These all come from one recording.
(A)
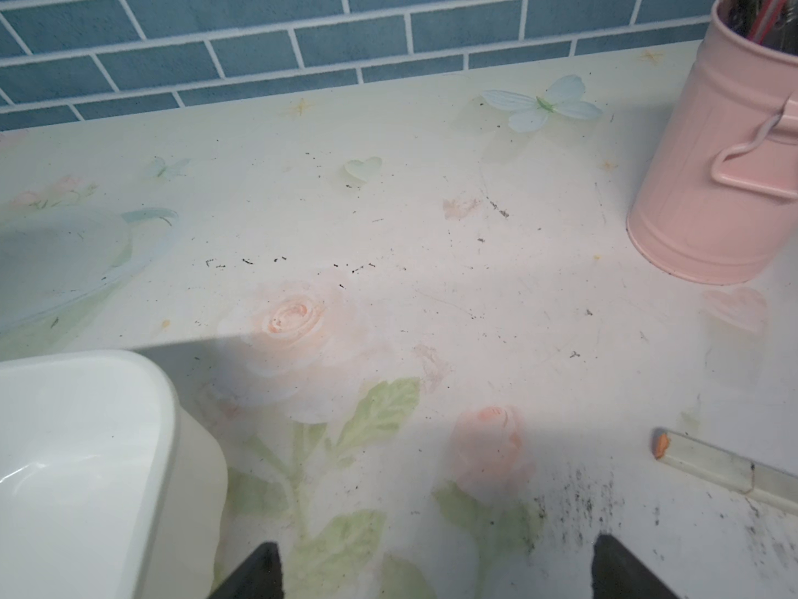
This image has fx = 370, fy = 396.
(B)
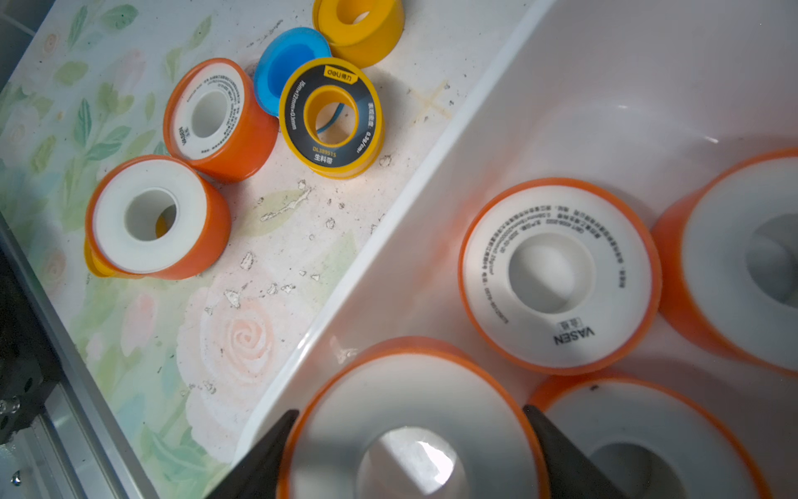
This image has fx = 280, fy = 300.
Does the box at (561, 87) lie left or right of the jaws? right
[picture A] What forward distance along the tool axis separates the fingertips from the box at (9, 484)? approx. 0.082 m
